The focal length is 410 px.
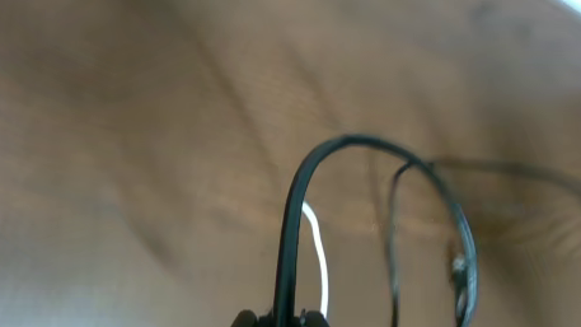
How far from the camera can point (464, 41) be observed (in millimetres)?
469

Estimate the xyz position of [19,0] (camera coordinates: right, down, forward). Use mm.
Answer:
(-161, -96, 245)

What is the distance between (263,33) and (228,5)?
34mm

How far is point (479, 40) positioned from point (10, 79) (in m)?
0.463

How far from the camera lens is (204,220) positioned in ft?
0.943

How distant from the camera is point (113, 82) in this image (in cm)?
26.7

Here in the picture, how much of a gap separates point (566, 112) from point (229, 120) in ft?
1.642

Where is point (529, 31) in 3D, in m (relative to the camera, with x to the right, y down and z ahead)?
(0.307, -0.169, 0.545)

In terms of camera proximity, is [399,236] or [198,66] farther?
[399,236]

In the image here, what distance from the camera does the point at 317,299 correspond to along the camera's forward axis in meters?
0.328

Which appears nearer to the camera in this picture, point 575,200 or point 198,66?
point 198,66

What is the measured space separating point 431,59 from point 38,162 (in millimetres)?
369

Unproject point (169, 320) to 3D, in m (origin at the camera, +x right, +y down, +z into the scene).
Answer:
(-0.080, 0.104, 0.266)

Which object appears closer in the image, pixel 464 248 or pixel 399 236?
pixel 399 236

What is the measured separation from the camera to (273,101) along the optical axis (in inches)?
12.98

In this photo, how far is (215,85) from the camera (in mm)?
305

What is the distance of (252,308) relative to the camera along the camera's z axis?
0.299 m

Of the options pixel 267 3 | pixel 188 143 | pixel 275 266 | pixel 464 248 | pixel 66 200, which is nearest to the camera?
pixel 66 200

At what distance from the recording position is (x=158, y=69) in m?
0.284

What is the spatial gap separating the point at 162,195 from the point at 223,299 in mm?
85

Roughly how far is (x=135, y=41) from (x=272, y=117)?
112 mm

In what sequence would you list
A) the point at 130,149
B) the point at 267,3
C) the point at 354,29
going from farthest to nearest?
1. the point at 354,29
2. the point at 267,3
3. the point at 130,149

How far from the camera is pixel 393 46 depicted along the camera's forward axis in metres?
0.408
